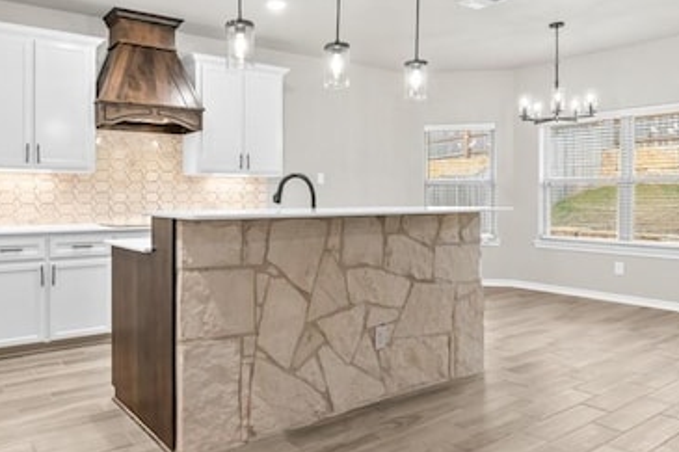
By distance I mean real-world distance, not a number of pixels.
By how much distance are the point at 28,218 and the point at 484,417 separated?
3796mm

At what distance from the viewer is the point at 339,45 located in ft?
10.7

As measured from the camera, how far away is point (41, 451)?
264 centimetres

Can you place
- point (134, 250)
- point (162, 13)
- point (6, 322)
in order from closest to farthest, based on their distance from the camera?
point (134, 250)
point (6, 322)
point (162, 13)

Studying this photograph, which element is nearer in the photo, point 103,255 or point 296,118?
point 103,255

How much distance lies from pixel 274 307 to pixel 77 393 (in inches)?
57.9

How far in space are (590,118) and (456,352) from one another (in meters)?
3.51

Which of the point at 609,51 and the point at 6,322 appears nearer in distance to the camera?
the point at 6,322

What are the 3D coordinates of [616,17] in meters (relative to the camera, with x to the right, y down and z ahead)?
(2.48, -1.90, 5.43)

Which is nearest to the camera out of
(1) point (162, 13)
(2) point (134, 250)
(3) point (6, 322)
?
(2) point (134, 250)

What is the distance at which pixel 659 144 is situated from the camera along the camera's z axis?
6498 mm

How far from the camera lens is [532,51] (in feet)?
21.8

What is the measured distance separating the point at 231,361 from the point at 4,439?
120 cm

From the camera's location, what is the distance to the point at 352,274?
3327 mm

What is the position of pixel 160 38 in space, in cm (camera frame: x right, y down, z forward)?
(-161, -169, 493)

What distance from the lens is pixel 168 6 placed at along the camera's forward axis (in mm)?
4678

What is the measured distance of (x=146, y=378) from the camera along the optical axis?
115 inches

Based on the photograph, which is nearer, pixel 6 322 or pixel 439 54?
pixel 6 322

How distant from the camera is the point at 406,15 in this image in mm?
5190

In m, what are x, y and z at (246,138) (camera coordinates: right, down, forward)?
(-0.95, -0.88, 5.64)

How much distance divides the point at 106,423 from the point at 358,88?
511 centimetres

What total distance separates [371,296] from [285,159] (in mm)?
3299

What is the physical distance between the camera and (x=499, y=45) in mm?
6368
